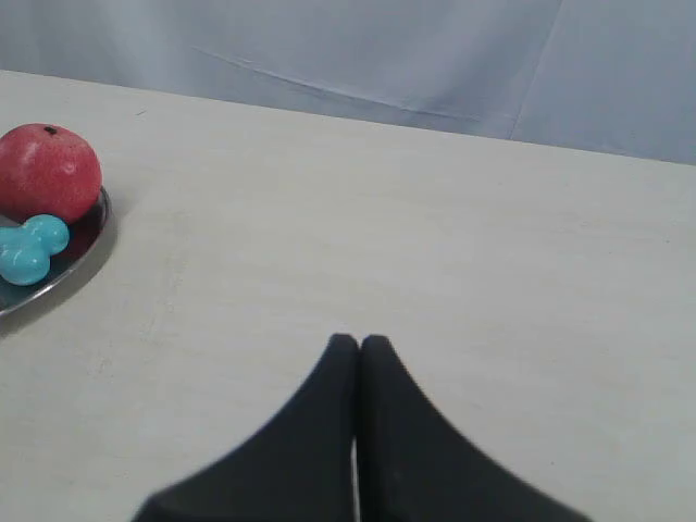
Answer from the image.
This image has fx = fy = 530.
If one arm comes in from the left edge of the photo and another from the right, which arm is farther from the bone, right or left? right
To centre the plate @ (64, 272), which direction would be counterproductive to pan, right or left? right
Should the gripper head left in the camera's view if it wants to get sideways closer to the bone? yes
